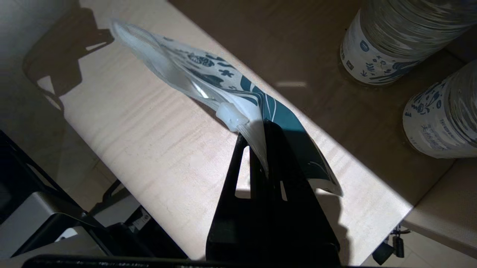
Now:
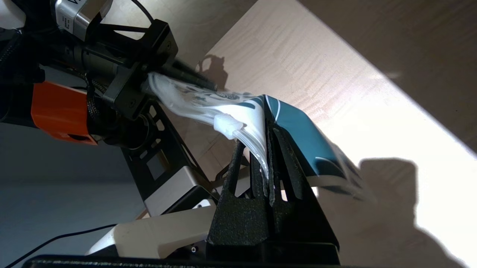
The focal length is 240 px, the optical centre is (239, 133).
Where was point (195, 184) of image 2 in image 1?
[53, 211]
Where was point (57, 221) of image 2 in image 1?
out of view
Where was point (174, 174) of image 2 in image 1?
[21, 204]
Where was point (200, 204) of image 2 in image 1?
[64, 234]
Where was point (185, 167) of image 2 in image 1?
[35, 194]
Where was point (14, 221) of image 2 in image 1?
out of view
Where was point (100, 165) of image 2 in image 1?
out of view
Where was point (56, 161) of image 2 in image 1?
out of view
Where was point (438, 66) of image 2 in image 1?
[280, 47]
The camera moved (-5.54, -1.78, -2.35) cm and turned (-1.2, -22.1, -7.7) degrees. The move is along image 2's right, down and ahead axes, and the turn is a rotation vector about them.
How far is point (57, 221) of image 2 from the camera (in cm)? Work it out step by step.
Same point in image 1: out of view, so can't triangulate
Depth by eye ~ 94.8 cm
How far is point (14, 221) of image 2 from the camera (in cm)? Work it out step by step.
Same point in image 1: out of view, so can't triangulate
Depth by eye ~ 82.9 cm
